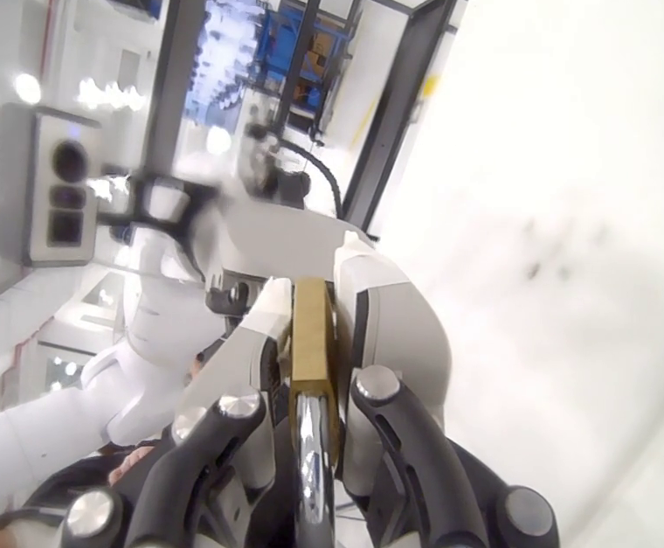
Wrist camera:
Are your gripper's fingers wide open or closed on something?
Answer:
Closed on something.
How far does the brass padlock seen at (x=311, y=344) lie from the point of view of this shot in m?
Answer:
0.105 m
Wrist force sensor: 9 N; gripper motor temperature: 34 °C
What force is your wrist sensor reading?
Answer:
9 N.
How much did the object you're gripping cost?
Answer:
I can't tell its price from a photo.
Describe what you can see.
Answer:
My gripper's two fingers are holding a brass-coloured block with a shiny metal shackle, like a padlock, above a white surface, with a white robot arm and dark frame posts in the background.
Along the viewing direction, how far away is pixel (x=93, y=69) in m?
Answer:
4.944 m
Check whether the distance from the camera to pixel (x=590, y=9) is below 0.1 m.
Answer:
no
